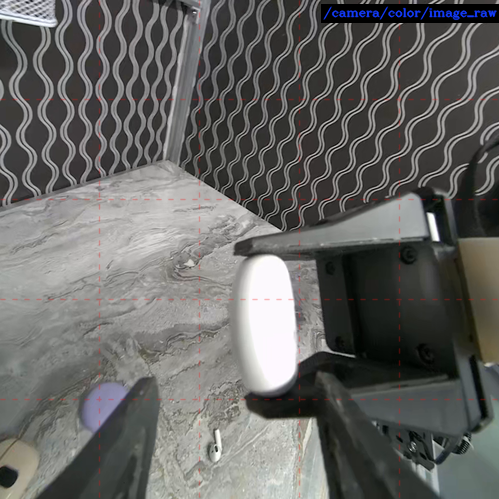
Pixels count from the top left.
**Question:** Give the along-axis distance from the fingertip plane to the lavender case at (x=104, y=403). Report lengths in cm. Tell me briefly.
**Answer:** It's 14.3cm.

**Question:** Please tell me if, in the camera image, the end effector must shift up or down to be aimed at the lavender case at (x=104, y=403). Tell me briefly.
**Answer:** Should be down.

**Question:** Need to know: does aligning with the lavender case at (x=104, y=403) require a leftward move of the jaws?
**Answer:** yes

